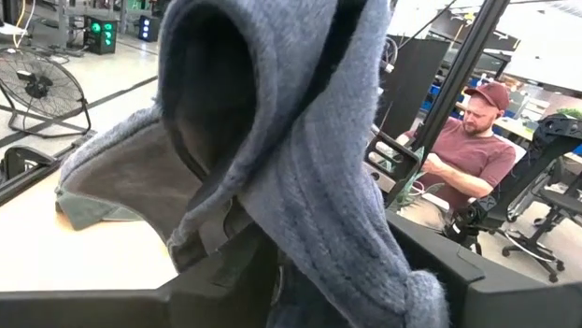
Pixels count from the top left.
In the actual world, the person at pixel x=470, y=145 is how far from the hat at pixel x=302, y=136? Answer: 186.6 cm
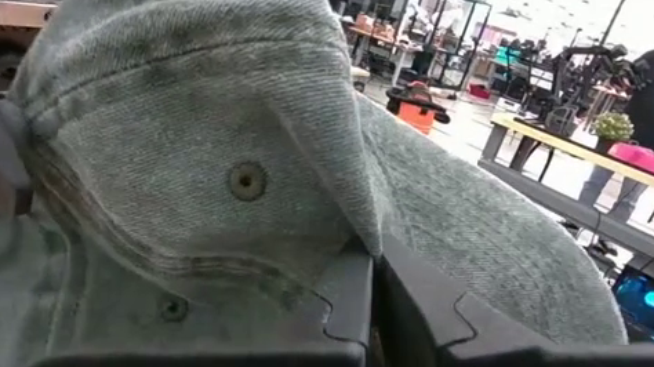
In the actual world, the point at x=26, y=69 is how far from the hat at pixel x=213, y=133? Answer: 5.8 cm
